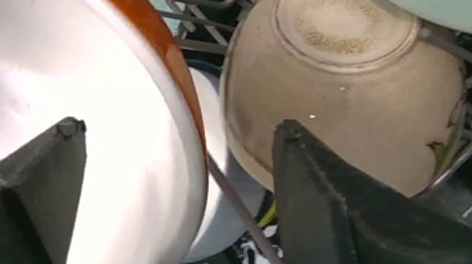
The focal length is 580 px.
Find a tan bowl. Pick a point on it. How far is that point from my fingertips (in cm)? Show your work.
Where the fingertips would meet: at (175, 131), depth ≈ 14.9 cm
Tan bowl: at (346, 70), depth ≈ 21.9 cm
Forward = object depth - fingertip depth = 21.9 - 14.9 = 7.0 cm
Right of the fingertips ≈ 6.1 cm
Down from the fingertips ≈ -1.5 cm
Straight-line distance = √(forward² + right² + down²) = √(7.0² + 6.1² + (-1.5)²) = 9.4 cm
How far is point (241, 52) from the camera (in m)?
0.25
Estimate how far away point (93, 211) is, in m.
0.17
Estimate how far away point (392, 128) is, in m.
0.22
